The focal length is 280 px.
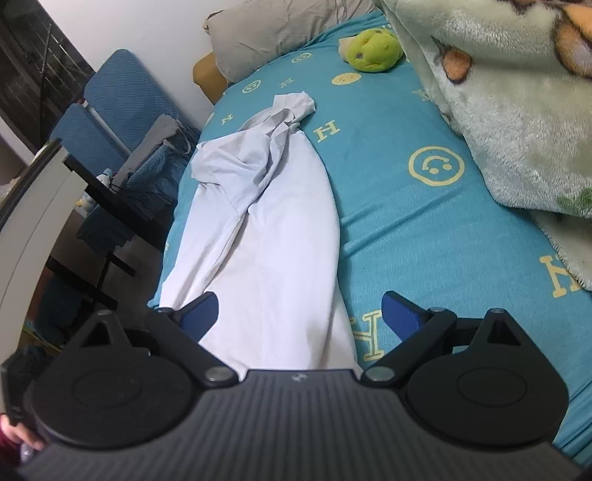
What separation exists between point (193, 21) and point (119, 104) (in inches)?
22.26

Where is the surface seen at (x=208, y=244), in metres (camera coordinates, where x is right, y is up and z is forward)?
(-0.130, -0.020, 0.373)

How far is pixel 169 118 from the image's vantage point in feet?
3.73

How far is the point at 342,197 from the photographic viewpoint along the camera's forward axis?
337 millimetres

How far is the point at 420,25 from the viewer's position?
19.6cm

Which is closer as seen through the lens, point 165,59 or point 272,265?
point 272,265

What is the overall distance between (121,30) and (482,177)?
60.21 inches

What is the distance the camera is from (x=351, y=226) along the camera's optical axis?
299 millimetres

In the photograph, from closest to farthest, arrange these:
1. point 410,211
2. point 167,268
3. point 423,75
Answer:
point 410,211 → point 423,75 → point 167,268

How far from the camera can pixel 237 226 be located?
1.220 ft

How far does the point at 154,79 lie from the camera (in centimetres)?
108.9

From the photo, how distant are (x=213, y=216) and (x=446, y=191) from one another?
0.32 meters

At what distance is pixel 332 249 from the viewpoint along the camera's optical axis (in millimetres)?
262

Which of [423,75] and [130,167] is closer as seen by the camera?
[423,75]

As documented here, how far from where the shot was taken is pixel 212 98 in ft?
3.60

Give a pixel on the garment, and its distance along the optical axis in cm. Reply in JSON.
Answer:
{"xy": [281, 236], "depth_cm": 30.2}

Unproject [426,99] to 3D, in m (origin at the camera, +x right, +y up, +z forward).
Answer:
(0.219, 0.227, 0.405)

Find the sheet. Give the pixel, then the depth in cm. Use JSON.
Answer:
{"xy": [425, 229], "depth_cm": 25.5}

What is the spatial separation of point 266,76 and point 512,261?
0.92 m
